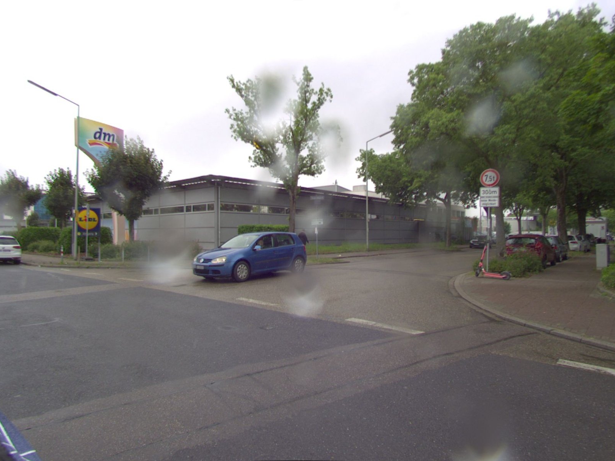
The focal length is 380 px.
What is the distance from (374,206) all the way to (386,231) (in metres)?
3.90

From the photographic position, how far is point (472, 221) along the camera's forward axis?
50.6 m

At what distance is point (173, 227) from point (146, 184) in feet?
26.5

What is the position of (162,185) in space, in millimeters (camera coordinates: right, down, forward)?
(-8574, -2597, 22553)

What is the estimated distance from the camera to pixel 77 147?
20827mm

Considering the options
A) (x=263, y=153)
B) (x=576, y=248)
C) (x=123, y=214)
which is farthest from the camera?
(x=576, y=248)

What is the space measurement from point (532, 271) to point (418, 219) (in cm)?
3615

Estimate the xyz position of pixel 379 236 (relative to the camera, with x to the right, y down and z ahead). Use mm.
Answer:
(7795, 623, 41948)

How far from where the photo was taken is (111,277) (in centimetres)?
1243

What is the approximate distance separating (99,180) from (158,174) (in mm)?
3194

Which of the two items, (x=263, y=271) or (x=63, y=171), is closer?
(x=263, y=271)

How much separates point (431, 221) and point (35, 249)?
41.5 meters

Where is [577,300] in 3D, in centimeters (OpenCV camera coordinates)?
(565, 143, 815)

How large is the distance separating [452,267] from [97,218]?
21.2m

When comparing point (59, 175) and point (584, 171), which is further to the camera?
point (584, 171)

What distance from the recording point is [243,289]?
386 inches

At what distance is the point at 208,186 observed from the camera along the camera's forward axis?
26.2 meters

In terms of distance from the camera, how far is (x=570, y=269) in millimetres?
14176

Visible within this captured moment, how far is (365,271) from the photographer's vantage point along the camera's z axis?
14.3 m

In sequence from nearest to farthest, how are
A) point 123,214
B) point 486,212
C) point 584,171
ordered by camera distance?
1. point 123,214
2. point 584,171
3. point 486,212

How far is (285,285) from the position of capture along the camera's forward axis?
10369 millimetres

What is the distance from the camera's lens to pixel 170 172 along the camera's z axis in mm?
22417
